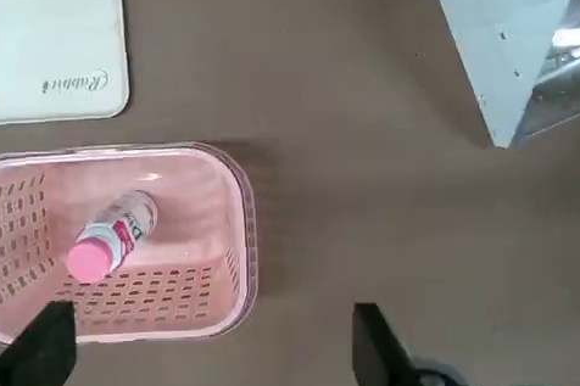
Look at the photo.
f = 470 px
Q: How far is the pink basket seen at 22,207 from where the picture was taken (cm)? Just the number.
A: 56.3
Q: Please work out how wide the pink cap seen at 89,259 is. Give it in cm. Just the number.
A: 4.1
Q: Find the distance between the bottle seen at 124,223 and the camera. Give it in cm. Just the number.
A: 49.6
Q: Checking: how far is the bottle seen at 124,223 from the pink cap seen at 89,259 (cm)? Just the number.
A: 6.9
